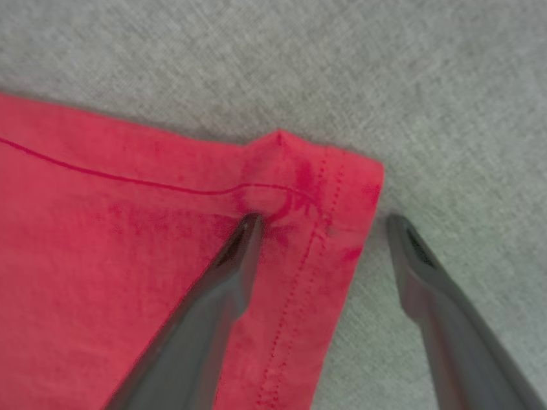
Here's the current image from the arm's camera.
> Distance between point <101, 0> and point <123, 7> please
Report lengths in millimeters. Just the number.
4
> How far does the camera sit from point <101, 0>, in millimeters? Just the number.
71
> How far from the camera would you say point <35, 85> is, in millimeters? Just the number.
79
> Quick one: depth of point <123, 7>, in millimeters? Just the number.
71
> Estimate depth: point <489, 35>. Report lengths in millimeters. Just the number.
70
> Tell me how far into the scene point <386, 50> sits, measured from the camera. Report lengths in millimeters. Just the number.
72
